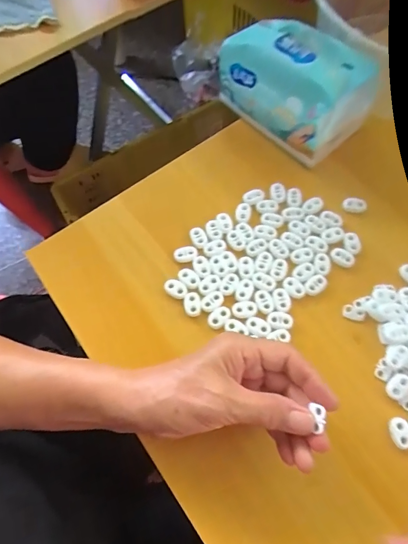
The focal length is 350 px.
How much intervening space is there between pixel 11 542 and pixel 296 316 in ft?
0.858

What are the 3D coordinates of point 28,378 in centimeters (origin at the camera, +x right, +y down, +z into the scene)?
(-12.8, 7.8, 25.7)

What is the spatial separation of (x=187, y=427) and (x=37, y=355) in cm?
13.6

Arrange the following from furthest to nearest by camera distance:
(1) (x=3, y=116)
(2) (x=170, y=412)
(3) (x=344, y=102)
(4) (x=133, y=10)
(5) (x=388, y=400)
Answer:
(1) (x=3, y=116) → (4) (x=133, y=10) → (3) (x=344, y=102) → (5) (x=388, y=400) → (2) (x=170, y=412)

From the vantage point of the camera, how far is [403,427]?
0.278m

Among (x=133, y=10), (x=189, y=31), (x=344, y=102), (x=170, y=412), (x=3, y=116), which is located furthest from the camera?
(x=189, y=31)

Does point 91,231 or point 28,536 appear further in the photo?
point 91,231

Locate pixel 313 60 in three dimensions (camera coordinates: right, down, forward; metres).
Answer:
(0.099, -0.192, 0.319)

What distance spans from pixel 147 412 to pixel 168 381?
24 mm

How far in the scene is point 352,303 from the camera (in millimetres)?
319

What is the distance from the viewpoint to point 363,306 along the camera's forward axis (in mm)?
316

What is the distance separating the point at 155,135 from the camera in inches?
30.99

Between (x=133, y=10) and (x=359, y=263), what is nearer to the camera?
(x=359, y=263)

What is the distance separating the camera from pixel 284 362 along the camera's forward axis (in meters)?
0.249

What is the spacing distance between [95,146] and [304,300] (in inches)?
29.98

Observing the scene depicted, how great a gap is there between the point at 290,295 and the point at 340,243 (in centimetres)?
7.4

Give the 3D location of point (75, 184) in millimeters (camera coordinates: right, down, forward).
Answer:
(-283, -194, 776)

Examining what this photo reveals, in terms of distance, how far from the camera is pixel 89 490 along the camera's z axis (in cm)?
34.8

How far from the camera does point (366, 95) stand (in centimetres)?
34.6

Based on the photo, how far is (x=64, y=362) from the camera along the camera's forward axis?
0.270m

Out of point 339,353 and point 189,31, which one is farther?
point 189,31

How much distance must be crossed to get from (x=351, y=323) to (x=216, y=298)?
122mm

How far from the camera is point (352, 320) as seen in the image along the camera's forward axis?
31.5 centimetres
